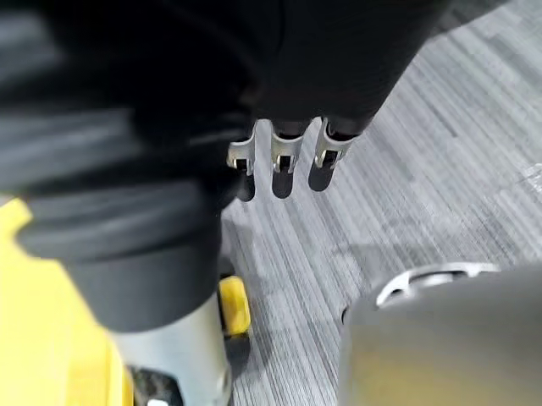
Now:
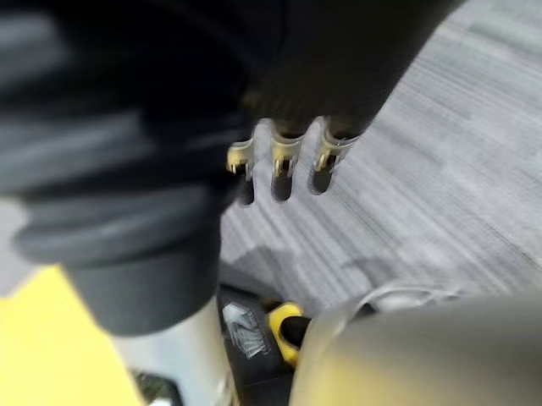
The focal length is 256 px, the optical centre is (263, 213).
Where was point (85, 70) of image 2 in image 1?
on the gripper
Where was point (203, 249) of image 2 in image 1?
on the gripper
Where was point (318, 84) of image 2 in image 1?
on the gripper
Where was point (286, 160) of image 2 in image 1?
on the gripper
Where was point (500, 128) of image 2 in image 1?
[490, 152]
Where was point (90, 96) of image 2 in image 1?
on the gripper
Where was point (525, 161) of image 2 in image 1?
[502, 192]
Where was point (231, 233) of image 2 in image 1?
hidden
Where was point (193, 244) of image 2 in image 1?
on the gripper
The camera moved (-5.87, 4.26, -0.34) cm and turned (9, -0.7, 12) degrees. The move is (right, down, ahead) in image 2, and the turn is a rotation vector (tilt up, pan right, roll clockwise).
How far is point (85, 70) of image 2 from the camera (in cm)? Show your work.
Same point in image 1: it moves with the camera, so can't triangulate
Depth ≈ 3.8 cm
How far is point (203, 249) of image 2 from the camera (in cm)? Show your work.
Same point in image 1: it moves with the camera, so can't triangulate
Depth ≈ 6.1 cm
